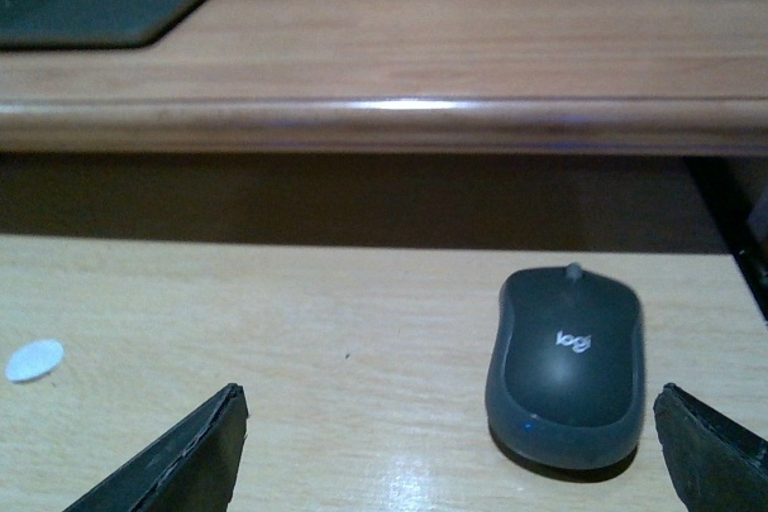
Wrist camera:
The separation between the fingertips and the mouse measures 3.2 inches.
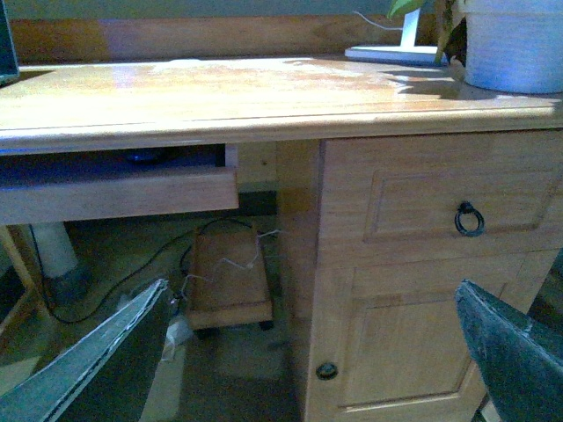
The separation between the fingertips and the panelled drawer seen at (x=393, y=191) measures 14.5 inches.
